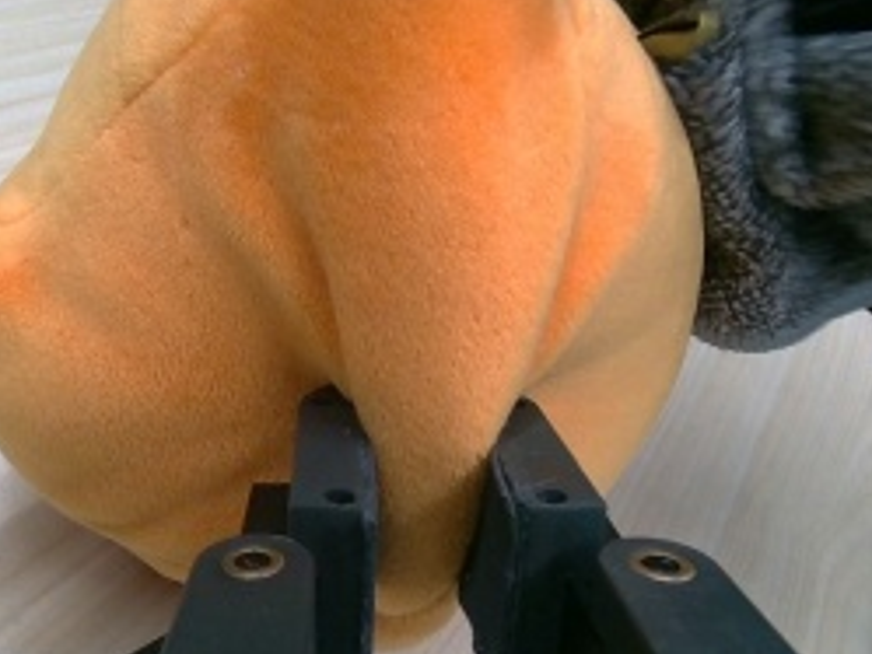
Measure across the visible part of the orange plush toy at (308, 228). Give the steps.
Real span ≈ 6.7 cm
Edges: (98, 33), (506, 411)
Span in pixels = √((506 - 98)² + (411 - 33)²) = 556 px
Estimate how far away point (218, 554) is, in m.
0.072
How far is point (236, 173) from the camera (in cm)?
8.6
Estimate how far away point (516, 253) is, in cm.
8.0
